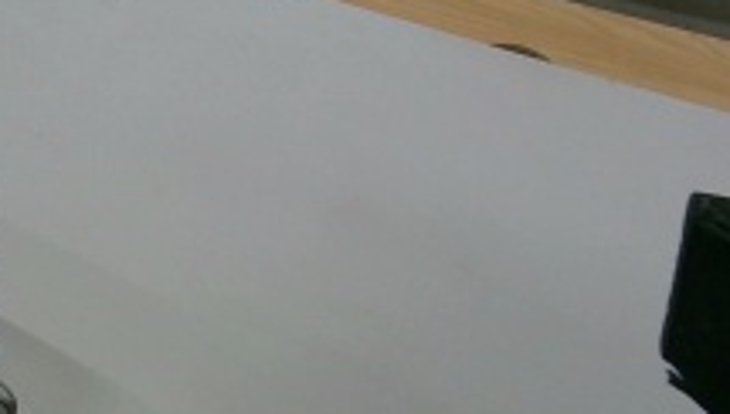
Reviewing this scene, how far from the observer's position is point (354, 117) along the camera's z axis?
0.357 m

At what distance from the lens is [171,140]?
13.37 inches

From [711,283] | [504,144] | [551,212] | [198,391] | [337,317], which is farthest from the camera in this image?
[504,144]

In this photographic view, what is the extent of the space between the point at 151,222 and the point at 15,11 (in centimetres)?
19.8

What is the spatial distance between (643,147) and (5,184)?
289 millimetres

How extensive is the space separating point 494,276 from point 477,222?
0.028 metres

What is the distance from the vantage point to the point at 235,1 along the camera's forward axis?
423 millimetres

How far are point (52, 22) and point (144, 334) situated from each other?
8.93 inches

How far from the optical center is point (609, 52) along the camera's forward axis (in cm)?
43.7

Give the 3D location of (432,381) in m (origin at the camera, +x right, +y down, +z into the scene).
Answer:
(0.022, 0.060, 0.264)

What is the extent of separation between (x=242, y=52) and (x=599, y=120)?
0.181 m

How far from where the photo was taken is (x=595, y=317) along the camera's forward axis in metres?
0.287

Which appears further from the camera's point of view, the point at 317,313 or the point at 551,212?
the point at 551,212

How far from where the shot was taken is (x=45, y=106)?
0.352 meters

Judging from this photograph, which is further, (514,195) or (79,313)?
(514,195)

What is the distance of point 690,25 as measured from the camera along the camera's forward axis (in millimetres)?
1503

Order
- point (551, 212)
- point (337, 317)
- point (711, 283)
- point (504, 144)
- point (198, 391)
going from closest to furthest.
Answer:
point (711, 283), point (198, 391), point (337, 317), point (551, 212), point (504, 144)

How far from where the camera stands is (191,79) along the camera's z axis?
1.216 ft

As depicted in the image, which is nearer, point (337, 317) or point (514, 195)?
point (337, 317)

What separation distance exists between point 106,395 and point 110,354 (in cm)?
1.6

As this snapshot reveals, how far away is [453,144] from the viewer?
0.347 m

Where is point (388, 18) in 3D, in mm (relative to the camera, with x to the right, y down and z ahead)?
(12, -106, 415)

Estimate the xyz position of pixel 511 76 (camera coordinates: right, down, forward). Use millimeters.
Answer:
(72, -67, 384)
